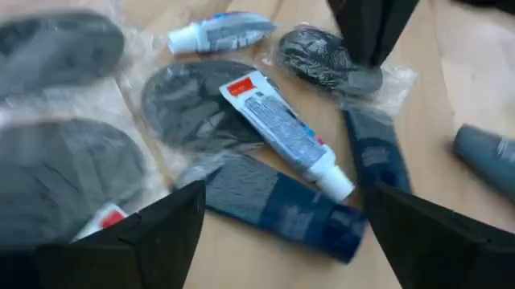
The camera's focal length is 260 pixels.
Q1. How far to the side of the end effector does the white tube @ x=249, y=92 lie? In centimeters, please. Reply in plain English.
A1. Best guess: 1.7 cm to the left.

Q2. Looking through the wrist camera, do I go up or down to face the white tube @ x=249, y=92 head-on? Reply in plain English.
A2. Nudge it up.

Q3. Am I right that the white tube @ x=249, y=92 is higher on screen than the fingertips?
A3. Yes.

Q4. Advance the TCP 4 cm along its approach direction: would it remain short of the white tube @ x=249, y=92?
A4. yes

